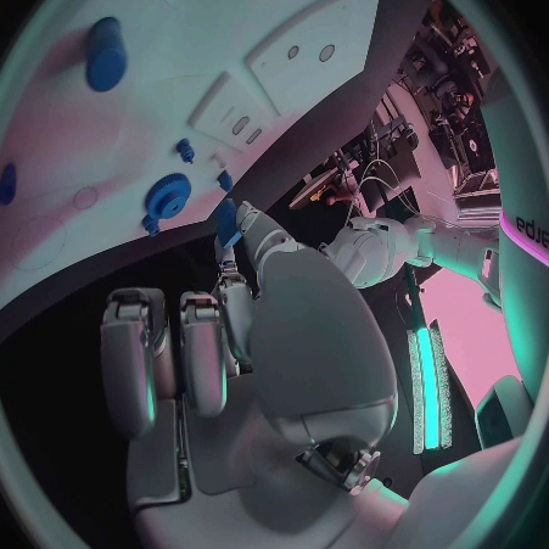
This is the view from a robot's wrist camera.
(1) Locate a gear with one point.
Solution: (x=167, y=197)
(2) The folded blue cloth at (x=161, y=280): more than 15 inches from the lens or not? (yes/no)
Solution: I can't tell, because I don't see any folded blue cloth.
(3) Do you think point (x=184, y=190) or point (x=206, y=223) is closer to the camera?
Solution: point (x=184, y=190)
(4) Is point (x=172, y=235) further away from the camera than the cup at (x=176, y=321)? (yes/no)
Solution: I don't see the cup anywhere in the frame.
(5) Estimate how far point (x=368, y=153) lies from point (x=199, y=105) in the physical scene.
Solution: roughly 30.7 inches
